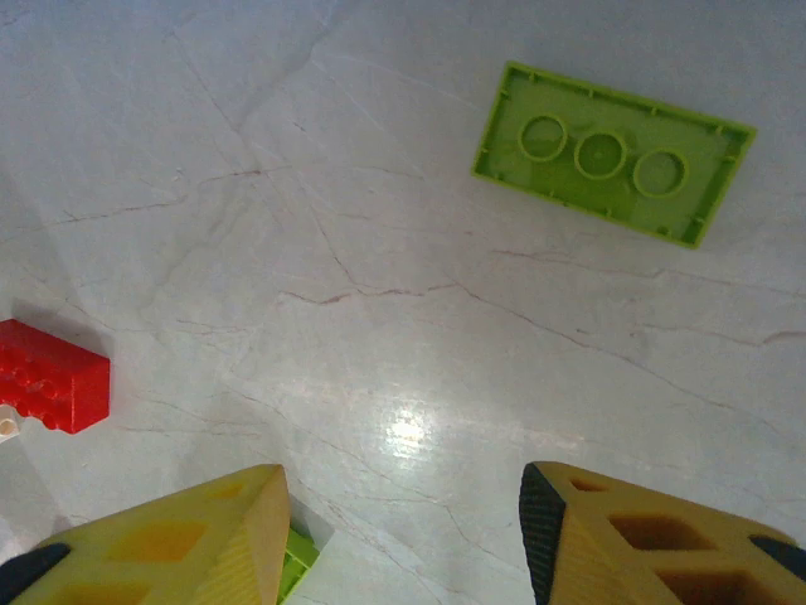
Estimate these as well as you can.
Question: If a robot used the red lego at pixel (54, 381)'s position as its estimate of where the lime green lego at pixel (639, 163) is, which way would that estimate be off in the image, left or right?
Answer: left

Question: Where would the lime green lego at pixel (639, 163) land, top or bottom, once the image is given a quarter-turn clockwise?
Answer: bottom

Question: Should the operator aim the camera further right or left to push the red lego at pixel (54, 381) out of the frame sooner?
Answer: right

